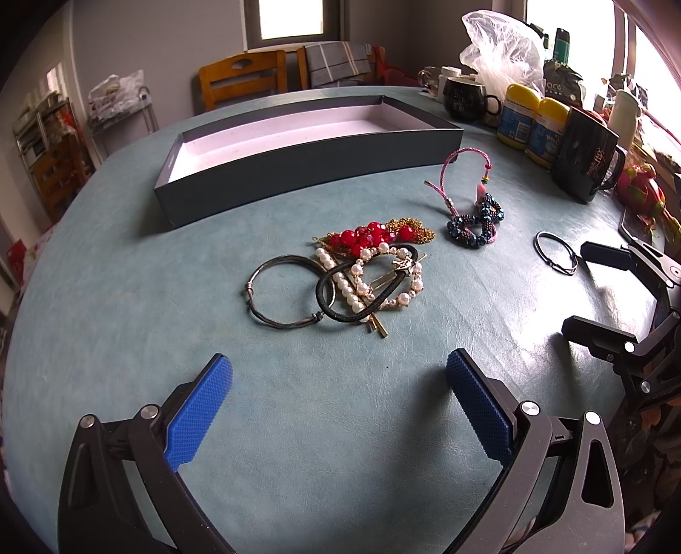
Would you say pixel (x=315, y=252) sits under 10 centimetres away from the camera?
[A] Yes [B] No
B
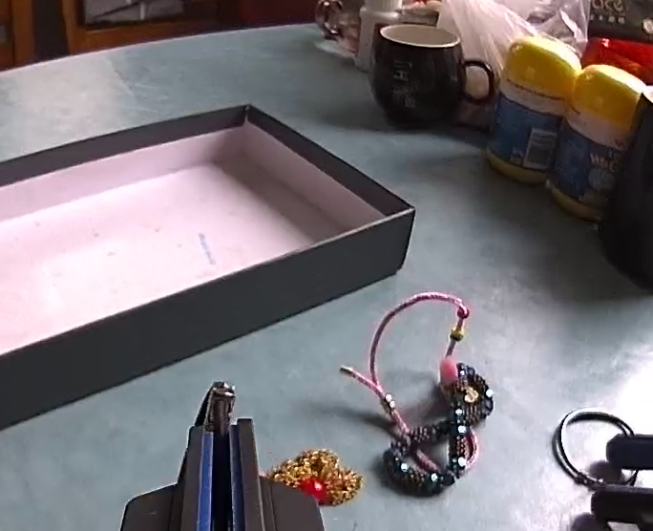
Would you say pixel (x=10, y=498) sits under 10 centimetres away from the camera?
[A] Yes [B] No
B
